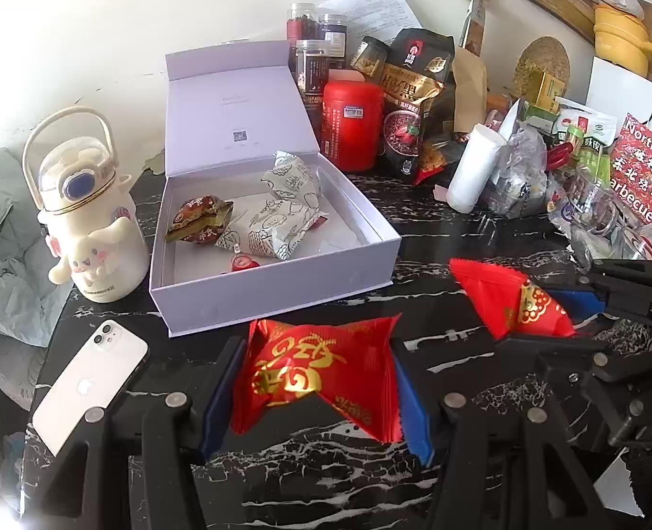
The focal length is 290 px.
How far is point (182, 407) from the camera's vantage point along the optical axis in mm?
68

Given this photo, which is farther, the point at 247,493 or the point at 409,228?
the point at 409,228

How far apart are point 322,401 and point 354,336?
0.423 ft

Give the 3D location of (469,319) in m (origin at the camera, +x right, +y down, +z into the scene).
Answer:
(0.147, 0.055, 0.272)

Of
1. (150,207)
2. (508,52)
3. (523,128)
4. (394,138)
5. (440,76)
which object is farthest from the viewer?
(508,52)

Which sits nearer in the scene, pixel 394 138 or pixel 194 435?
pixel 194 435

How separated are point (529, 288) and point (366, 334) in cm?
7.9

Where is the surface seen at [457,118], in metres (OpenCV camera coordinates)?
(0.250, -0.275, 0.463)

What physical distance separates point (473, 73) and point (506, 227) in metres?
0.32

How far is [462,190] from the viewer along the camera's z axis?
0.41m

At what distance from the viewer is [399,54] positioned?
0.44 metres

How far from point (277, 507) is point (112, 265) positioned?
236 millimetres

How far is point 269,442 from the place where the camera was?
179 millimetres

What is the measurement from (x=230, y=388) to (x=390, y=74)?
1.913 feet

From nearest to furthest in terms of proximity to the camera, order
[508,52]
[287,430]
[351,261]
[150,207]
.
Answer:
[287,430] → [351,261] → [150,207] → [508,52]

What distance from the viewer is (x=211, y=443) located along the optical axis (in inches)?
2.60

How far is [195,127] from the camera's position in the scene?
0.38m

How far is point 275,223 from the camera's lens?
29.3cm

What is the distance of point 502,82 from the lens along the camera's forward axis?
63.4 centimetres

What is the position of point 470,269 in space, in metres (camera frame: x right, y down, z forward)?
(0.063, 0.002, 0.116)

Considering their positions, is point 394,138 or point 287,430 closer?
point 287,430

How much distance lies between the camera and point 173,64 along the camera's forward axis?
1.218 feet

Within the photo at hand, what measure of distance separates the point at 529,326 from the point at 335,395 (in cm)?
9.1
